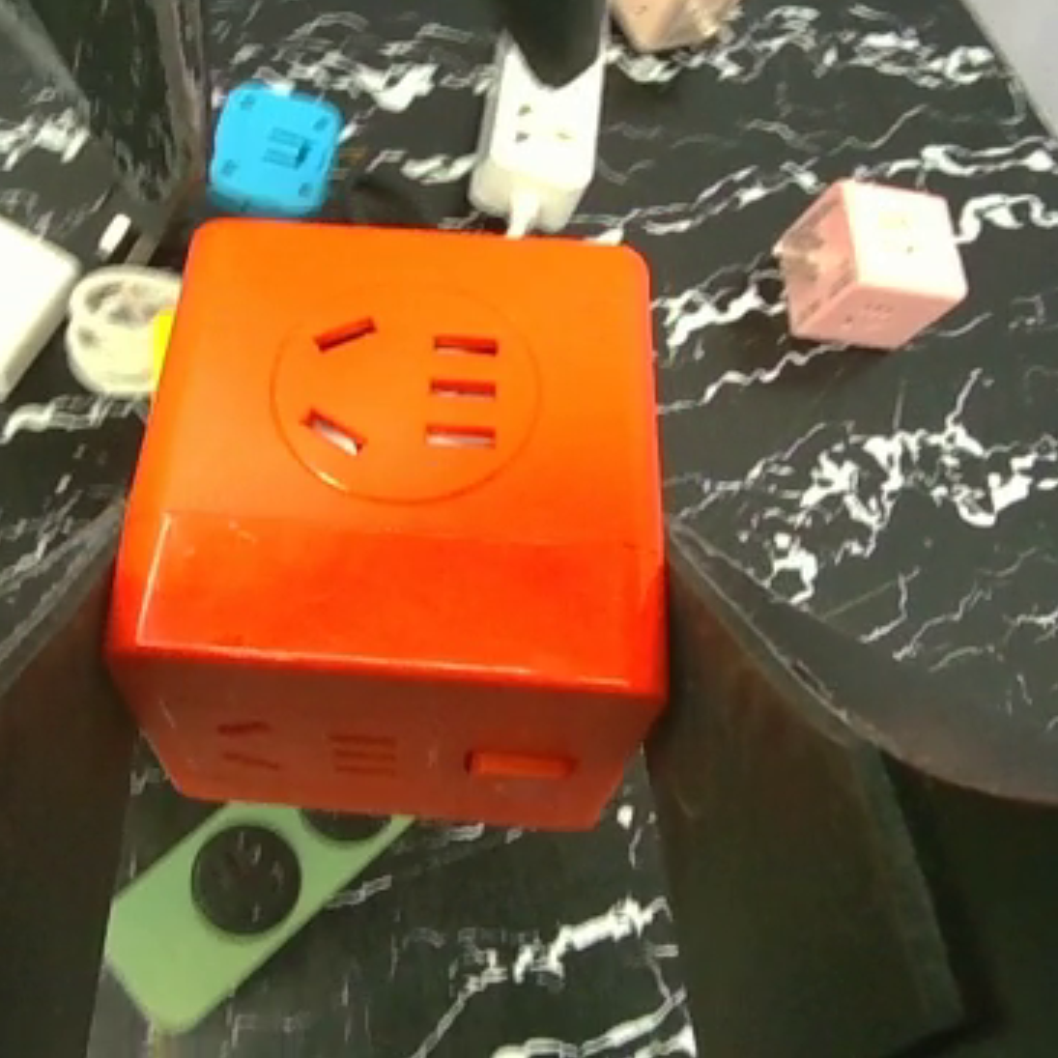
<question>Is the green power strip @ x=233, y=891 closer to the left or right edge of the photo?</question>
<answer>left</answer>
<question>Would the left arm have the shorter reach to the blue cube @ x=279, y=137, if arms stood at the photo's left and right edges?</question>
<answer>yes</answer>
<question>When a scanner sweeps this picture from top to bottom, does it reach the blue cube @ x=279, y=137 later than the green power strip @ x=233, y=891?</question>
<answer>no</answer>
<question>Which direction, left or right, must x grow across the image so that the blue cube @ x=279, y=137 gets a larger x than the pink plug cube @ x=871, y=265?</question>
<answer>left</answer>
